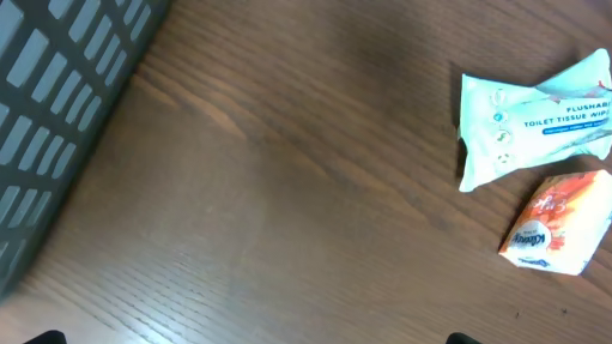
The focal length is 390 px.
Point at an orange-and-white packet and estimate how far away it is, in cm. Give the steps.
Location: (553, 239)
Edges: (537, 267), (594, 172)
Size in pixels = sqrt((594 - 537)^2 + (267 - 172)^2) = 111 px
True size: about 7.5 cm
Depth = focal length * true size / size in pixels = 390 * 7.5 / 111 = 26.4 cm
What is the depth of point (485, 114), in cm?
28.2
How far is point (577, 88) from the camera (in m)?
0.280
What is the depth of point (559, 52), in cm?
31.9
